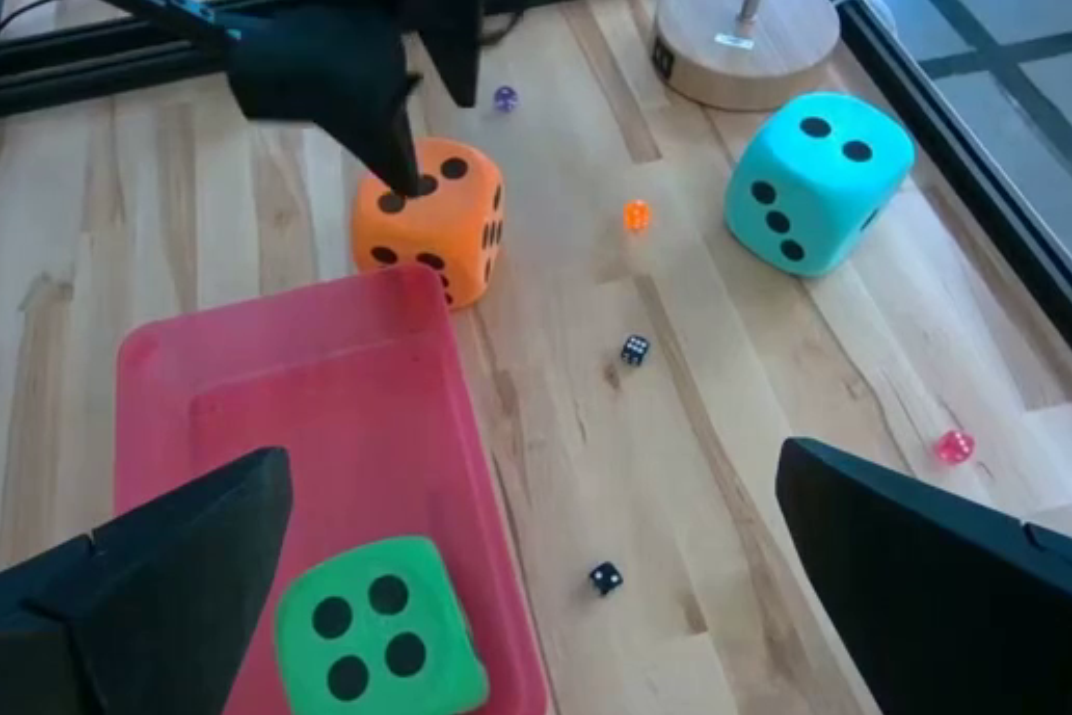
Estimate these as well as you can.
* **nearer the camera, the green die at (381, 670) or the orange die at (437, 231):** green die
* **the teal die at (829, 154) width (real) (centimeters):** 8.3
